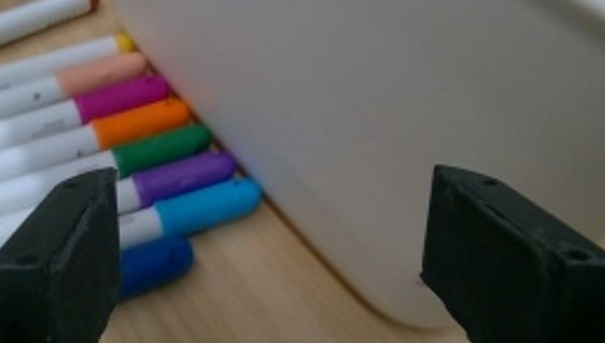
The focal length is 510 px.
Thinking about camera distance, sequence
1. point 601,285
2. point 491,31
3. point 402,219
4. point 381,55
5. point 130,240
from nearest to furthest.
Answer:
point 601,285 < point 491,31 < point 381,55 < point 402,219 < point 130,240

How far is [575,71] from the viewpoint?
0.355 feet

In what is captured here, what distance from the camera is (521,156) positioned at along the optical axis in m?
0.127

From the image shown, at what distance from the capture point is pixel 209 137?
23.4 centimetres

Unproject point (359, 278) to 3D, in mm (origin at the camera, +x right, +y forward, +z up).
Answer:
(22, 205, -42)

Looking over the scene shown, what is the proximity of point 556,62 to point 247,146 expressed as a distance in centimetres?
13.2

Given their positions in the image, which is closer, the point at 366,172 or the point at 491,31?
the point at 491,31

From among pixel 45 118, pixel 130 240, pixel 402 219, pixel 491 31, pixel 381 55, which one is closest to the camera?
pixel 491 31

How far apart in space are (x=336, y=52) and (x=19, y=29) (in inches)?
7.43

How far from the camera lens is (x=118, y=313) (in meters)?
0.187

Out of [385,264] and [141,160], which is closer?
[385,264]

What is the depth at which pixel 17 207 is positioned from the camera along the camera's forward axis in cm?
18.7

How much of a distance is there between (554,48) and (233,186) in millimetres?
139

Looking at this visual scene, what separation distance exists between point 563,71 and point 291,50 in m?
0.081

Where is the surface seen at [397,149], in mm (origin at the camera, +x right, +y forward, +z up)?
(27, 154, 7)

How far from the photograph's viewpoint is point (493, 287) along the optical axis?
8.2 centimetres

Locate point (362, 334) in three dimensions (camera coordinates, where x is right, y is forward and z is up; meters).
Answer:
(0.023, 0.211, -0.065)

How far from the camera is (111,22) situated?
28.1 cm

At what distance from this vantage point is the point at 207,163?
0.220 m

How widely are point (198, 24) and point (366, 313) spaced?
0.136 meters

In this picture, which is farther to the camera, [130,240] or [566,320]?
[130,240]

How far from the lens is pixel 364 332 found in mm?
212

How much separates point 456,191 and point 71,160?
17.1 centimetres
